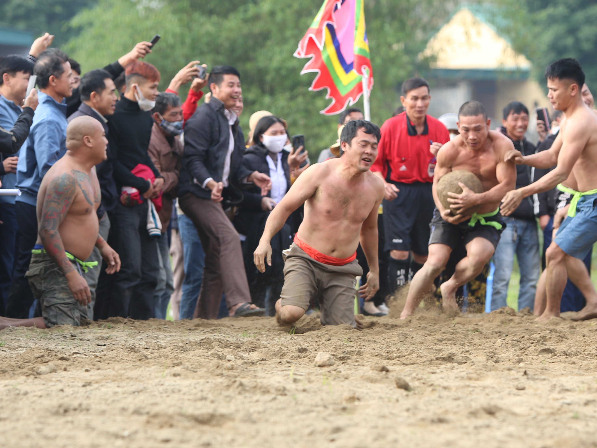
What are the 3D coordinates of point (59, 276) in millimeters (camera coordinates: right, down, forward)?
(-1855, 410, 12780)

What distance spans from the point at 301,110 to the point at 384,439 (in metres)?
32.0

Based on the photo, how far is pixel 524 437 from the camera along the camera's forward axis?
6742 mm

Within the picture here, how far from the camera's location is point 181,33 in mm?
39867

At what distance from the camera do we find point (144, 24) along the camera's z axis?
40692mm

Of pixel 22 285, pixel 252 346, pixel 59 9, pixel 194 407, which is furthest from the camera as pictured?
pixel 59 9

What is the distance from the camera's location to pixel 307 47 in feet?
63.6

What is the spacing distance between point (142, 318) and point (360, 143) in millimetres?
3713

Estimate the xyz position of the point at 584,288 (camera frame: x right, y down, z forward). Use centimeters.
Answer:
(256, 58, 1465)

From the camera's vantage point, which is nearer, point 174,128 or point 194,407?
point 194,407

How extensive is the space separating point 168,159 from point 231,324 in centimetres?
271

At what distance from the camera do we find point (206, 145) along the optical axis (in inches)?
633

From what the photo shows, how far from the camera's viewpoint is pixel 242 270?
15.4 metres

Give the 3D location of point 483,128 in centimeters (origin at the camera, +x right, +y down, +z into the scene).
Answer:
(165, -85, 1462)

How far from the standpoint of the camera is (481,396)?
816 centimetres

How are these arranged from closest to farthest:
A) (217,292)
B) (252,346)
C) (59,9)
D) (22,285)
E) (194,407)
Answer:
(194,407) < (252,346) < (22,285) < (217,292) < (59,9)

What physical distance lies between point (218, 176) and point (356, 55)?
153 inches

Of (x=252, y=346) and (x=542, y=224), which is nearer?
(x=252, y=346)

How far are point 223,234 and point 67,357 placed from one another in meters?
5.63

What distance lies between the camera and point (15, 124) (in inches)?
513

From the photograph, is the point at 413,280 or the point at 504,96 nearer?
the point at 413,280

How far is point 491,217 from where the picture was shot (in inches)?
592

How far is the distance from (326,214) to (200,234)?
3406 millimetres
